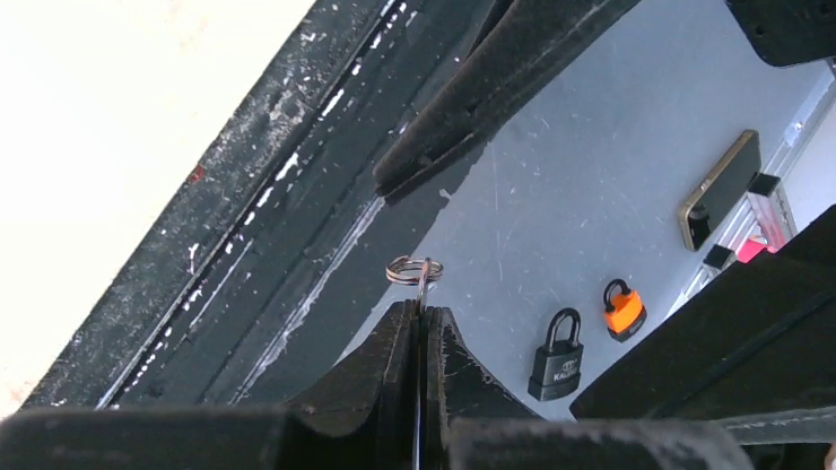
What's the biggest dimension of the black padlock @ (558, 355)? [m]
Around 0.094 metres long.
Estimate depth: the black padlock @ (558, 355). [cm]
The depth is 46.3 centimetres.
